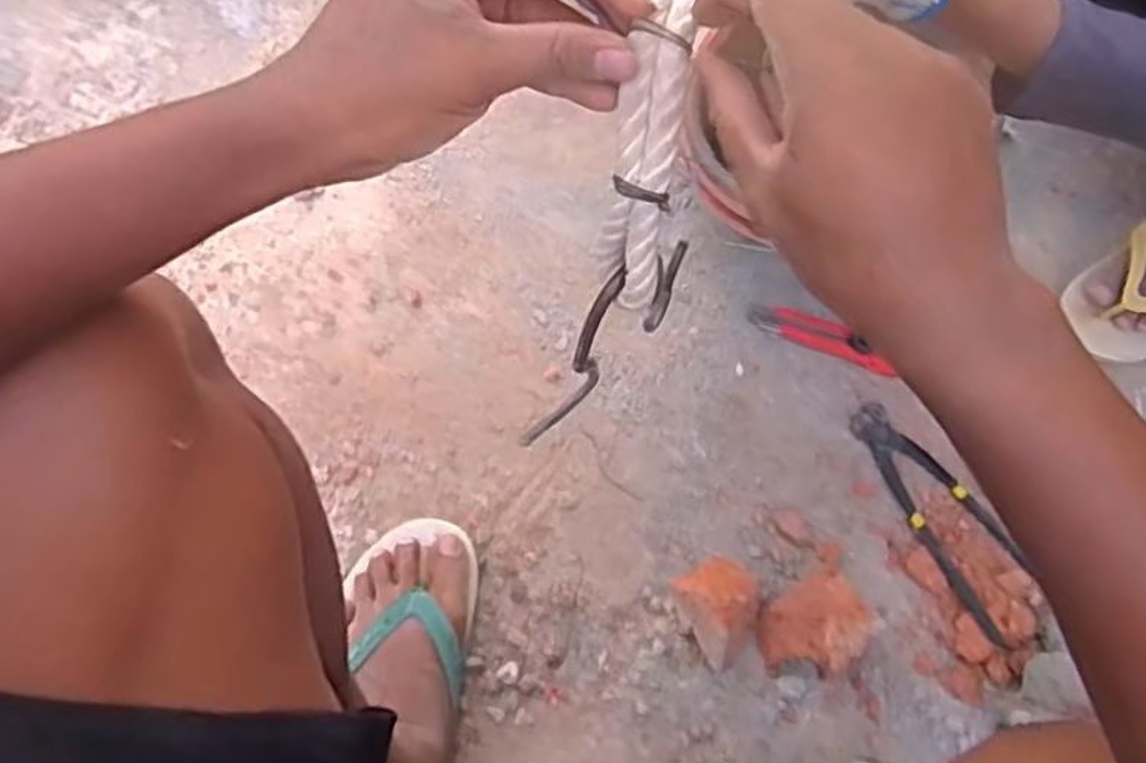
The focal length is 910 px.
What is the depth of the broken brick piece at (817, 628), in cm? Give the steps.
Edge pixels: (757, 623), (877, 623)
Real size ~ 9.7 cm
Apparent size = 877 - 757 = 120 px
Distance from the camera = focal length * real size / apparent size = 910 * 9.7 / 120 = 73.6 cm
